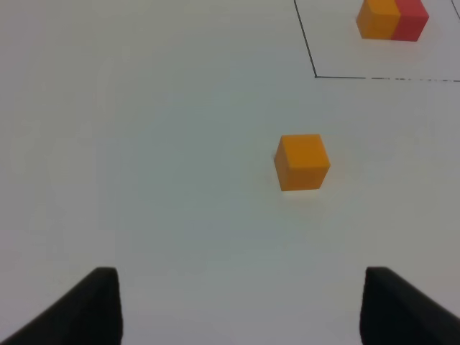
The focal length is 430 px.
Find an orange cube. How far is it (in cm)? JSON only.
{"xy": [302, 164], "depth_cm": 40.8}
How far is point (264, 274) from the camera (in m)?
0.382
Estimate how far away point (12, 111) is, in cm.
45.8
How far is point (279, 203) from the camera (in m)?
0.428
